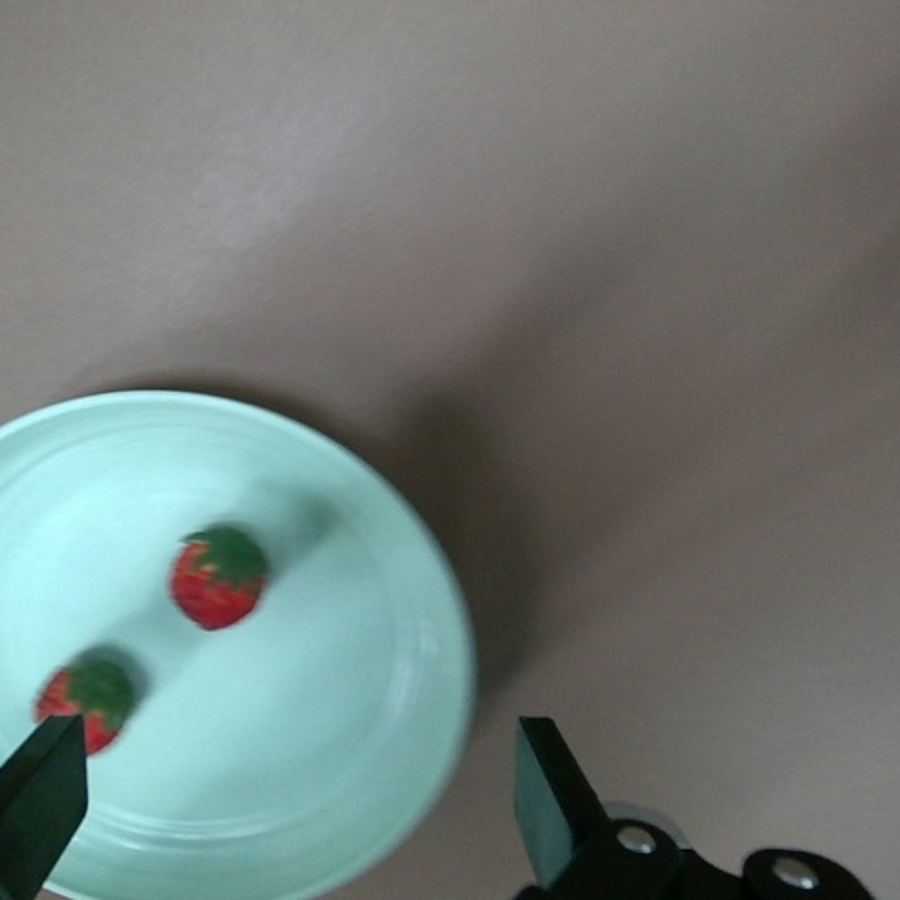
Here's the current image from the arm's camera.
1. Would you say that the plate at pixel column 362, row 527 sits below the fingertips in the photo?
No.
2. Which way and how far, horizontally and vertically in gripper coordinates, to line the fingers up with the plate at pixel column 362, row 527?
Go 1.5 cm right and 3.3 cm up.
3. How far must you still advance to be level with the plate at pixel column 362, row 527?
The plate at pixel column 362, row 527: 7.6 cm.
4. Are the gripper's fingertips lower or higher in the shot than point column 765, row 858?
In the shot, the gripper's fingertips appear higher than point column 765, row 858.
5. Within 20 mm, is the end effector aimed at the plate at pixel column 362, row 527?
No.
